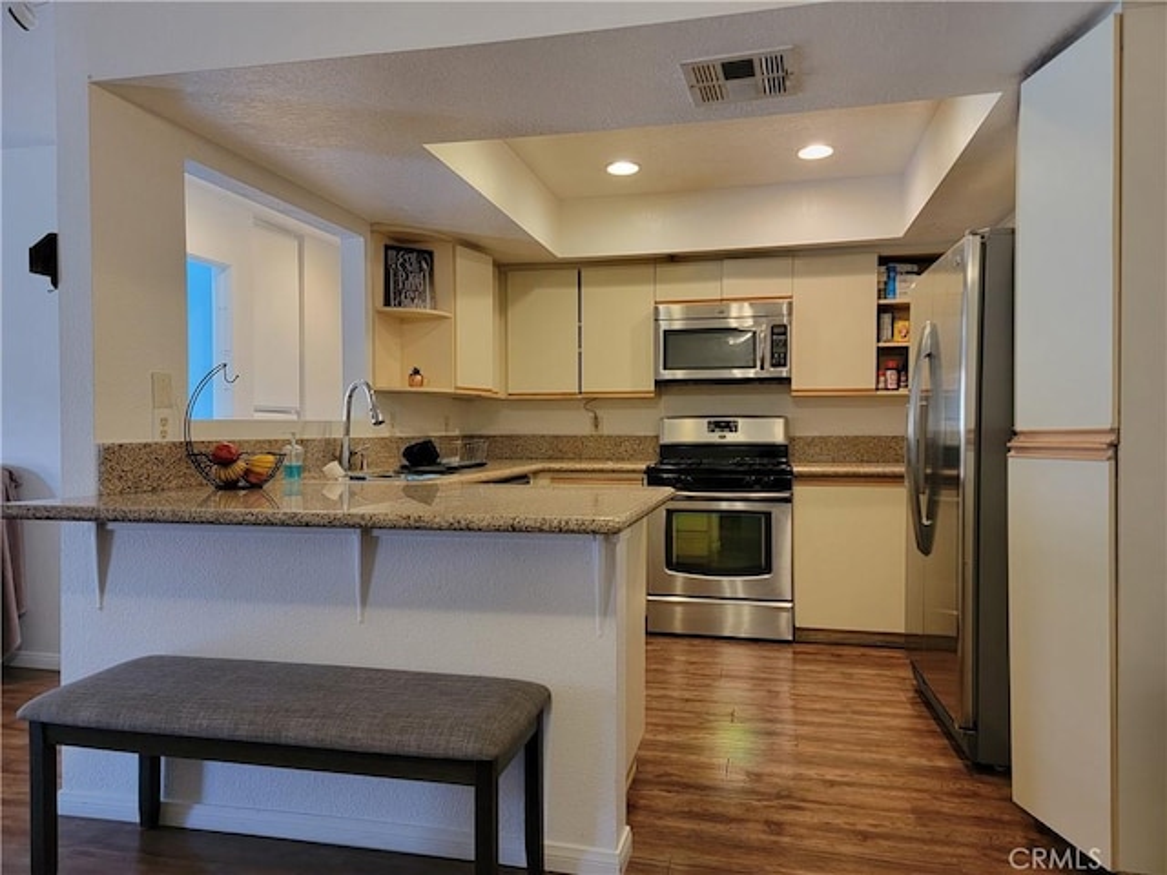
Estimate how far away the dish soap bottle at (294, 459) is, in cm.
271.9
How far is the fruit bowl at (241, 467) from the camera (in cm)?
233.4
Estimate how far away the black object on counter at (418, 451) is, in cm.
360.7
